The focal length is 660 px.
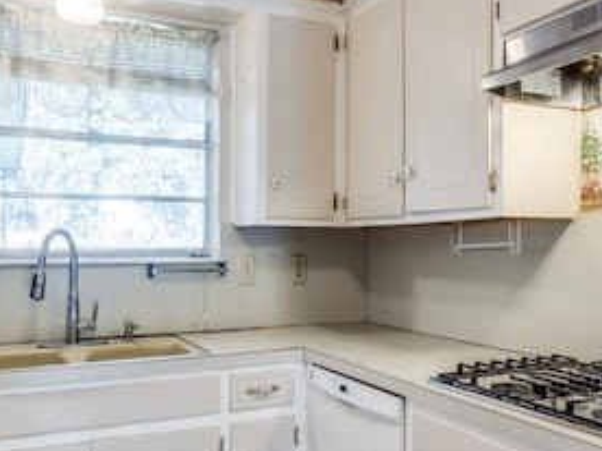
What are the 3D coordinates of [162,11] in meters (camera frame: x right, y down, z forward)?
(-0.53, -0.83, 2.57)

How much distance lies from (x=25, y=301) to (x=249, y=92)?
1.13 meters

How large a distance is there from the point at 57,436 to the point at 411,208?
4.16ft

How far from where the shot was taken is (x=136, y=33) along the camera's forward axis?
2605mm

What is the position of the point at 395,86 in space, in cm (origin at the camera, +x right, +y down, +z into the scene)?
(33, -48, 225)

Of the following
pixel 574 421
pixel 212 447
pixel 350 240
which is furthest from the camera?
pixel 350 240

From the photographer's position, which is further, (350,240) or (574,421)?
(350,240)

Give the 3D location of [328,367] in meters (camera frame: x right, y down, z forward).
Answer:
(0.09, 0.45, 2.09)

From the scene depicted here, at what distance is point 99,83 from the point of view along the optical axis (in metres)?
2.54

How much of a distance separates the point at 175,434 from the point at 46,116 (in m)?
1.26

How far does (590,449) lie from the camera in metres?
1.14

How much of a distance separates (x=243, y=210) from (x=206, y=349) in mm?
641

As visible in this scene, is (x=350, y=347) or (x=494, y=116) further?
(x=350, y=347)

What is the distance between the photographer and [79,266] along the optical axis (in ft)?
8.02

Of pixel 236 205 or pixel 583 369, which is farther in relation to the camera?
pixel 236 205

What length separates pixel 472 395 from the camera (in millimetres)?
1481

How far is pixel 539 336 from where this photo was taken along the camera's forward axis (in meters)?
2.00

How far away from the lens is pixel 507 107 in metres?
1.78

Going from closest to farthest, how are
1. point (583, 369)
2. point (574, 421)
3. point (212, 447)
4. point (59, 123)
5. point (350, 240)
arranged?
point (574, 421) < point (583, 369) < point (212, 447) < point (59, 123) < point (350, 240)

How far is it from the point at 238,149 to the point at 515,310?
1.26 m

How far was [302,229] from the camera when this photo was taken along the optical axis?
9.34 feet

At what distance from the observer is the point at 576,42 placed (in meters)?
1.42

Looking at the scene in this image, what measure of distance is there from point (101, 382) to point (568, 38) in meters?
1.55
